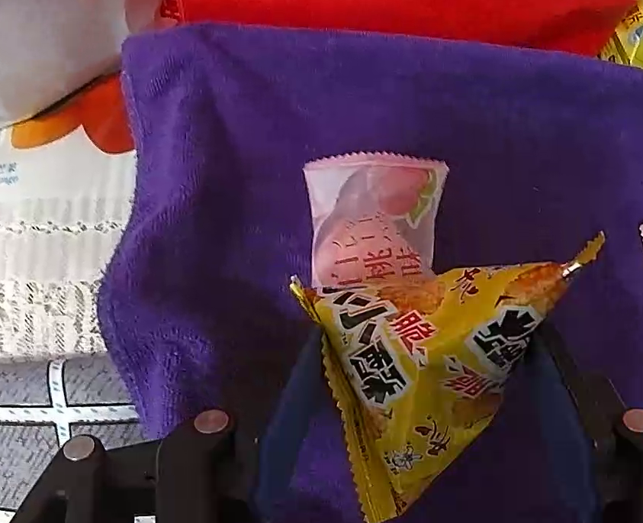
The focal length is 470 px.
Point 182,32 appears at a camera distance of 6.5 in.
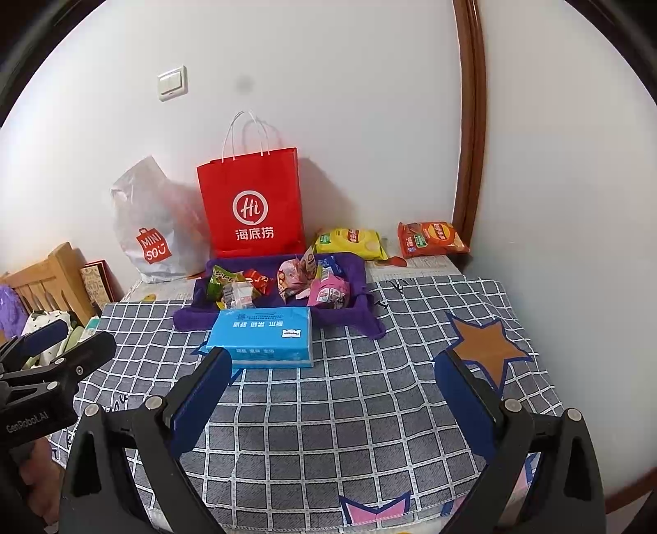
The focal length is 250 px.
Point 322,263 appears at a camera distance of 22.3 in.
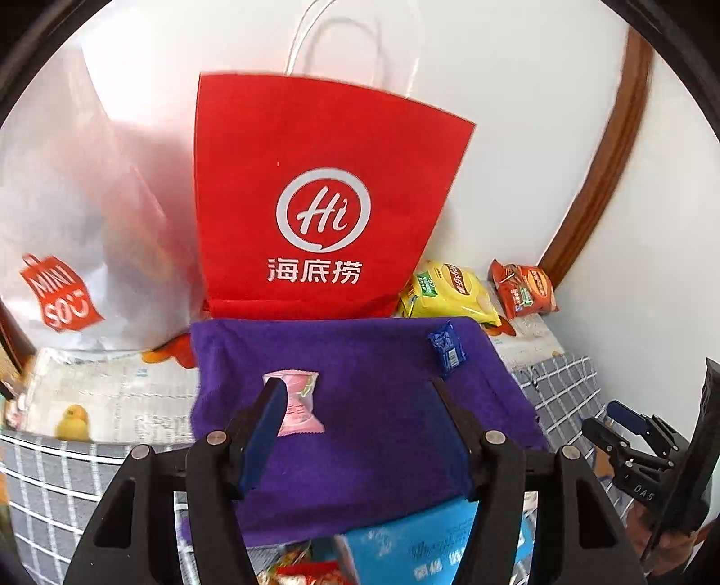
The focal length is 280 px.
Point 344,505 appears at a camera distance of 7.7 in.
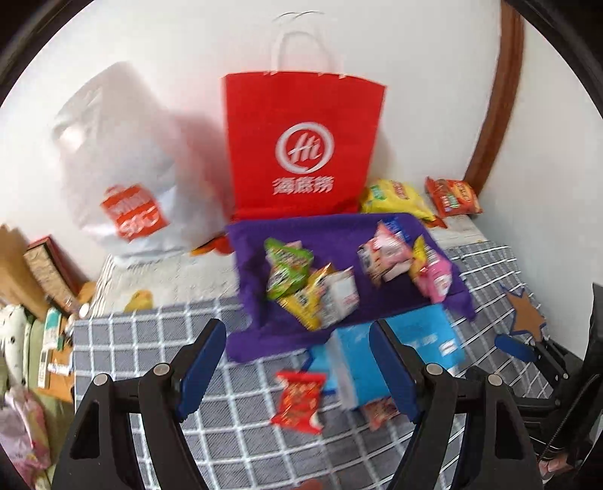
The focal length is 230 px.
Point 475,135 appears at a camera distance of 17.9 in.
